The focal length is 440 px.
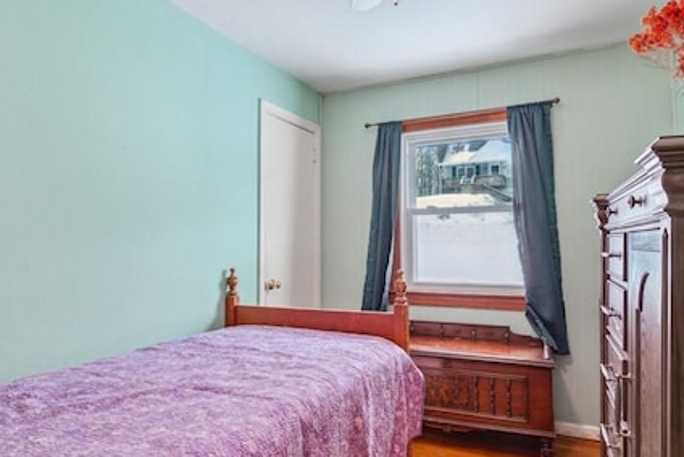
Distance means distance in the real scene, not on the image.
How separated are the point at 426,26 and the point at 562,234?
158 cm

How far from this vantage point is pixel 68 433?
1079 mm

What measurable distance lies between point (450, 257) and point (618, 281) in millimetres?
1996

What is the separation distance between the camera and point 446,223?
3403 mm

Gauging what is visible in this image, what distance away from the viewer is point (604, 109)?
288 cm

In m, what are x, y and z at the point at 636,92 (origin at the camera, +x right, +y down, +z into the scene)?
(1.85, -0.84, 2.80)

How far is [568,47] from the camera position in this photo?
2.91 meters

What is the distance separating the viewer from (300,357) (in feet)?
5.90

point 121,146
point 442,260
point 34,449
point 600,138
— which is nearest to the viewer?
point 34,449

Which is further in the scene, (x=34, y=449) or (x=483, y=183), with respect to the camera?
(x=483, y=183)

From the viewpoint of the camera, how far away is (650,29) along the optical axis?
118 cm

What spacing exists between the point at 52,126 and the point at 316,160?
209cm

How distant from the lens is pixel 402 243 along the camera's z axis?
11.4ft

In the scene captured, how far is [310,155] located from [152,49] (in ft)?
4.97

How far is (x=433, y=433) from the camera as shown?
9.55 ft

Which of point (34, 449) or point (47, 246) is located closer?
point (34, 449)

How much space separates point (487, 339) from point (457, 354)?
0.45 m

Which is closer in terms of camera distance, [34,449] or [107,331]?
[34,449]

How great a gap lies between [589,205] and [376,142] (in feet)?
5.23

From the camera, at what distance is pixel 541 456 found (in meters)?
2.50

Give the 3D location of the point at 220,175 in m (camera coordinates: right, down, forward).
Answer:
(-0.74, -0.32, 2.77)

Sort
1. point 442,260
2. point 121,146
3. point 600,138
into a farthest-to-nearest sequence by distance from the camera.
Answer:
point 442,260 → point 600,138 → point 121,146

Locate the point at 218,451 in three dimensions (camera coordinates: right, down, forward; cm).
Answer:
(-29, 52, 100)
